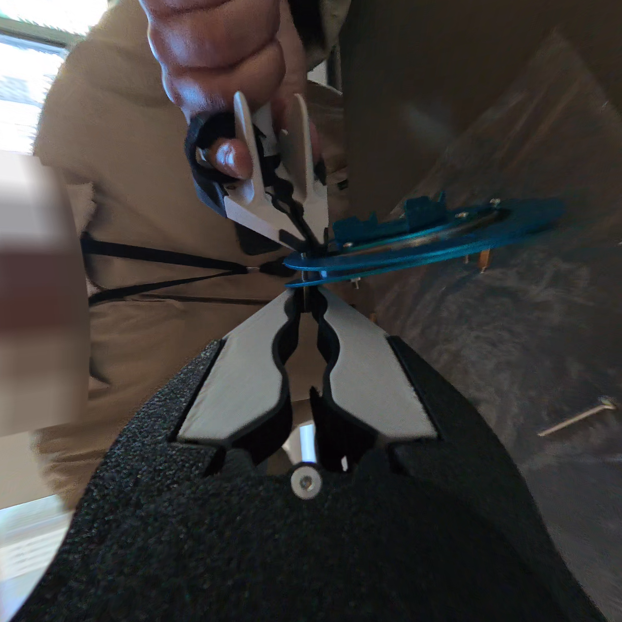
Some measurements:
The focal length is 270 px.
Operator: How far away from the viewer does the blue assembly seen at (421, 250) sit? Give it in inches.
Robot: 3.8 in
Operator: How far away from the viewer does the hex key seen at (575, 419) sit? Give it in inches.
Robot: 4.9 in
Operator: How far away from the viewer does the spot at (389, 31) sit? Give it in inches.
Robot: 8.4 in
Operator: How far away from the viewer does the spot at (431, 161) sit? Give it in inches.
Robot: 7.3 in
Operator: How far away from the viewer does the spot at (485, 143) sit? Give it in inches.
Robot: 6.0 in
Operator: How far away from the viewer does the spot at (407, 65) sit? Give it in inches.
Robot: 7.8 in
